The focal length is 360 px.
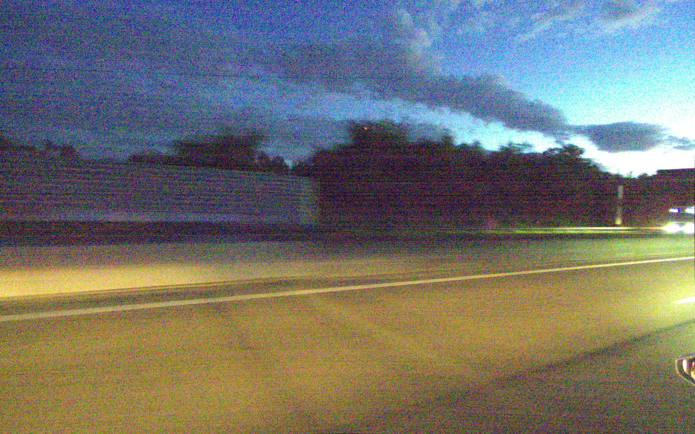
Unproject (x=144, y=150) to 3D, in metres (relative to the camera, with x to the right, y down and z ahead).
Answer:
(-20.68, -6.71, 35.79)

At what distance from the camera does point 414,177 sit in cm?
3980

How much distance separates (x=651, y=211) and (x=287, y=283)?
88643 millimetres

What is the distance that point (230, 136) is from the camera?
32831 mm

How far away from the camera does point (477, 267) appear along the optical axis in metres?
11.1

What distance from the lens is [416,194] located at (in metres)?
39.4

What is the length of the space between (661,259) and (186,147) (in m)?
38.2

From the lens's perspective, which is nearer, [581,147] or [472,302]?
[472,302]

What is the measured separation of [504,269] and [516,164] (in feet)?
140

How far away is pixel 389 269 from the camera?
31.1 feet

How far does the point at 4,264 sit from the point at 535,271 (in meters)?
12.3

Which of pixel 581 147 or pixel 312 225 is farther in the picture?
pixel 581 147

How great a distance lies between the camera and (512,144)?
194 ft

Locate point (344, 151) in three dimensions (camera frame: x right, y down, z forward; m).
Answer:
(-0.64, -7.47, 40.71)

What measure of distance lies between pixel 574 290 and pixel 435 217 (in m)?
34.0

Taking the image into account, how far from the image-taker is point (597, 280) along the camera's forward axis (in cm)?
938

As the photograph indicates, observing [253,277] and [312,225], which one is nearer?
[253,277]

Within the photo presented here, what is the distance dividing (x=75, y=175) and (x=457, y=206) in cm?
3925

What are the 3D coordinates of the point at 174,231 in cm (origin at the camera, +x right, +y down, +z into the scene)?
(-1189, 75, 2411)

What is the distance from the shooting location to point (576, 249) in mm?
14375

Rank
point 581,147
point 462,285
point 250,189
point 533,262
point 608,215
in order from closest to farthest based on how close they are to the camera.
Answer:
point 462,285, point 533,262, point 250,189, point 608,215, point 581,147

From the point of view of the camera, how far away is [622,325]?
528 centimetres

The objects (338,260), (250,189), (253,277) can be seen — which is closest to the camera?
(253,277)
